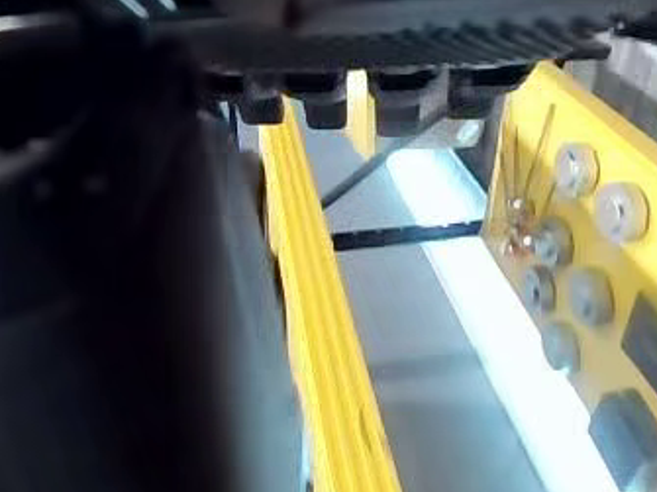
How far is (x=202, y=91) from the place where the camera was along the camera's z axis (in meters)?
0.059

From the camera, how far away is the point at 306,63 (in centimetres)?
7.1

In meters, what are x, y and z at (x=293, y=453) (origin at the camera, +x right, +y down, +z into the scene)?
(-0.005, 0.027, 0.080)

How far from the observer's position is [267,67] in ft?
0.236

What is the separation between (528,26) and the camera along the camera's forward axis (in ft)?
0.233

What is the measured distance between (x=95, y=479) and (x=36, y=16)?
0.039 meters

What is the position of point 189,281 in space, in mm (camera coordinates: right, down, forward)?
(-13, 3, 55)

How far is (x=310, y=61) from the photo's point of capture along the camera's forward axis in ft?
0.231

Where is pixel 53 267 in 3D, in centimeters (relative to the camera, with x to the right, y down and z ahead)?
(-2.2, 0.2, 4.6)

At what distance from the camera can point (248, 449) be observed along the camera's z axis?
0.064 meters

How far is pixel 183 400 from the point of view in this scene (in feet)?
0.182

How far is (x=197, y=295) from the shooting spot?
56mm

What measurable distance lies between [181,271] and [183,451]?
1.7cm

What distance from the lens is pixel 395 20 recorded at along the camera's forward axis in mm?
65

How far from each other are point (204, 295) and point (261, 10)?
28 millimetres

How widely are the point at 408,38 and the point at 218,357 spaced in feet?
0.141

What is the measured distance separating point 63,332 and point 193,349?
0.041 feet
